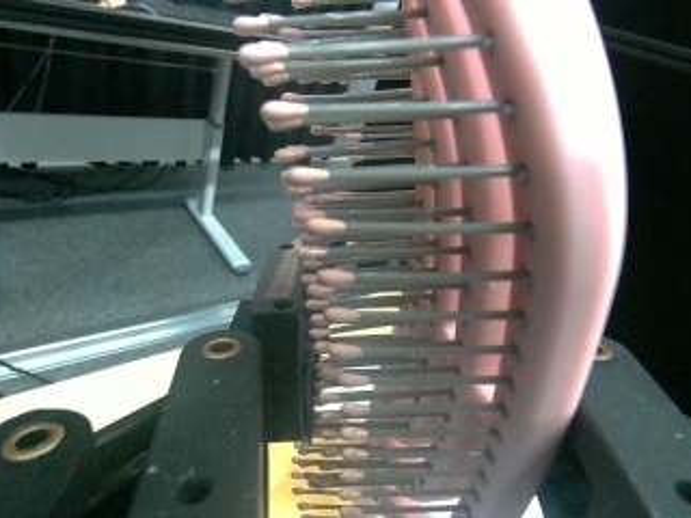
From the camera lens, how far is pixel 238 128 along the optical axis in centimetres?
218.1

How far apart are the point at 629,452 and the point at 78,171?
2.179 metres

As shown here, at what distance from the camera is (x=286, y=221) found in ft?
6.602

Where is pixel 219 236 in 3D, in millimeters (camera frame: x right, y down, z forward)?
(-463, -83, 1708)

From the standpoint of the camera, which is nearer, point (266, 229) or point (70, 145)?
point (70, 145)

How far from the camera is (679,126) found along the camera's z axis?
0.939 metres

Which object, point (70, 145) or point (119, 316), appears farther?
point (70, 145)

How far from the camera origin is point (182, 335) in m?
1.308

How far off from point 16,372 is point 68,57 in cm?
100.7

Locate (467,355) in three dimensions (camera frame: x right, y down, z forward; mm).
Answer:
(18, 14, 70)

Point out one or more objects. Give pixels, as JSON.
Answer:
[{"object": "hairbrush", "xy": [480, 268]}]

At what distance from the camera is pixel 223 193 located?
6.778 ft

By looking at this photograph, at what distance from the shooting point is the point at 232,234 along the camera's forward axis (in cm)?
180.5

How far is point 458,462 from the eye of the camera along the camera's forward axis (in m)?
0.078

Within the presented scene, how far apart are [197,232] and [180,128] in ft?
1.250

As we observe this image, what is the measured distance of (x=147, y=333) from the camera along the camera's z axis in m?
1.279

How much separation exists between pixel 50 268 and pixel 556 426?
1600mm

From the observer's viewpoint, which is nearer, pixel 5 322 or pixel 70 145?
pixel 5 322
